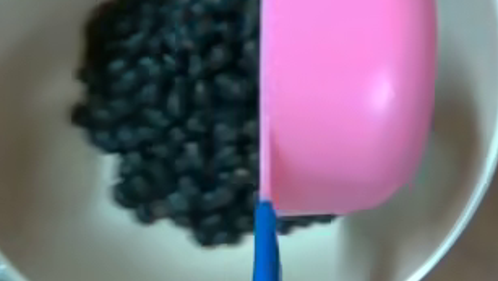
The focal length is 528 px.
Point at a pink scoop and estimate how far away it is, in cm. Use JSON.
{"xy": [353, 67], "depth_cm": 11.1}
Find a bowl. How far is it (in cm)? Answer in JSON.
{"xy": [3, 67], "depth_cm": 17.6}
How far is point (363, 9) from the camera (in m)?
0.111
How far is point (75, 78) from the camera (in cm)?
20.0
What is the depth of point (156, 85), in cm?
19.3
